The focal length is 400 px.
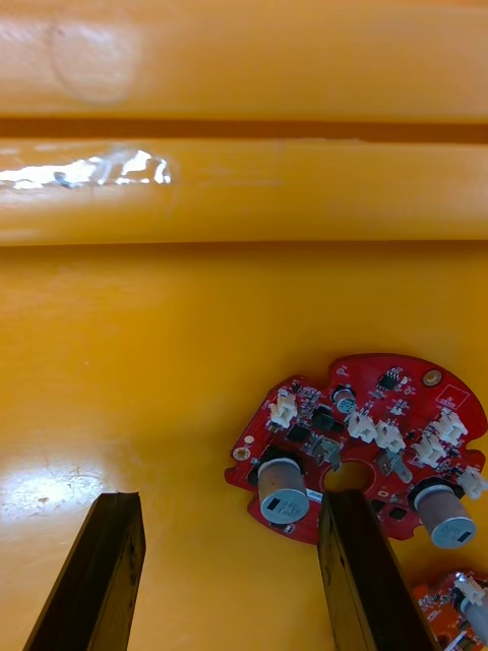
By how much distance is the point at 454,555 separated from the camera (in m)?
0.17

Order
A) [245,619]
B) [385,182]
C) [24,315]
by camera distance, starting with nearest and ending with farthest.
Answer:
[385,182] < [24,315] < [245,619]

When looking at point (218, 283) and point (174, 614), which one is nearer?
point (218, 283)

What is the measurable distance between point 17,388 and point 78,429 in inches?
0.94

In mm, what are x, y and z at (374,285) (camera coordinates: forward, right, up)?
(130, 46, 10)

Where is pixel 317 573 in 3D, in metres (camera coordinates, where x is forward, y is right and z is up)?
(0.166, 0.035, -0.108)

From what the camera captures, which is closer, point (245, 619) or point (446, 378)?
point (446, 378)

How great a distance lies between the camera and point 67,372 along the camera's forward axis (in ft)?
0.42

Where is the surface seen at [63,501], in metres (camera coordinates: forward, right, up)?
(0.142, -0.061, -0.067)

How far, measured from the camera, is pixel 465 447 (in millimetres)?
142

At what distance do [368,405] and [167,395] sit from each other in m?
0.07

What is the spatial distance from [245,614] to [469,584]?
9.4cm

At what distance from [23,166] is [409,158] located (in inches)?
2.26

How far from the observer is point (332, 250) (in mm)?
125

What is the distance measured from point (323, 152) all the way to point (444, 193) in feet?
0.07

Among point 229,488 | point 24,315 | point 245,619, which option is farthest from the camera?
point 245,619

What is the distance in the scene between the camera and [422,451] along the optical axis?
0.446 ft

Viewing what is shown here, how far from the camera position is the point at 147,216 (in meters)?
0.06

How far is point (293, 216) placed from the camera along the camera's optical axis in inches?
2.47

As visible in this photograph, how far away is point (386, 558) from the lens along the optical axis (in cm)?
8.0

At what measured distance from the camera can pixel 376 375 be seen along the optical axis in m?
0.13

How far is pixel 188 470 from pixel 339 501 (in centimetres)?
6.3

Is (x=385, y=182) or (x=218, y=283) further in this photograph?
(x=218, y=283)
